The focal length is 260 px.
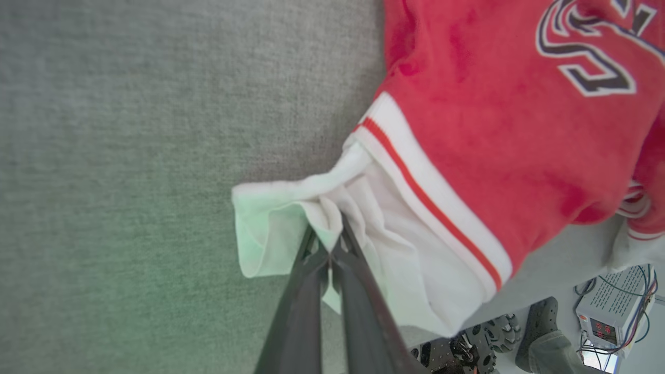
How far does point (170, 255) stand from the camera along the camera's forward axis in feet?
0.27

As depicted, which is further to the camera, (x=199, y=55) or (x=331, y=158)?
(x=331, y=158)

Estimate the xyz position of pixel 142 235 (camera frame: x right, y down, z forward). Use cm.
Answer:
(-5.9, 1.7, 7.9)

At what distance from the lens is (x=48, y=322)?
0.247ft

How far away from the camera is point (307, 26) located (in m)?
0.08

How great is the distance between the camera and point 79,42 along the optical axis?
6.2cm

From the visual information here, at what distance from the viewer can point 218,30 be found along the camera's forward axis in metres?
0.07

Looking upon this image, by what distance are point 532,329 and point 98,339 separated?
3.364ft

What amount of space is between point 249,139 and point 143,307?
0.07 metres

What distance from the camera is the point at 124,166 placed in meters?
0.07

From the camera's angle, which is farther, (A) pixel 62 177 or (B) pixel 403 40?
(B) pixel 403 40

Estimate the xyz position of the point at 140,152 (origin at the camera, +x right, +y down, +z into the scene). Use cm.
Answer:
(-5.5, -0.8, 7.3)

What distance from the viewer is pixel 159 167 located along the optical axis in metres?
0.07

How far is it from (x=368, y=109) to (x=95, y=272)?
0.336ft

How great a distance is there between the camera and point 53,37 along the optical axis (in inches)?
2.37

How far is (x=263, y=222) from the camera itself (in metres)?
0.09

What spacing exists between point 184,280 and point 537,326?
39.67 inches

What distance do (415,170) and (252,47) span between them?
0.222ft

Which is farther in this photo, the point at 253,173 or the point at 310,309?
the point at 253,173

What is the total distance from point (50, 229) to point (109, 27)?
5.9 cm

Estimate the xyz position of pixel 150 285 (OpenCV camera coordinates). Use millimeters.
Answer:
(-60, 35, 84)
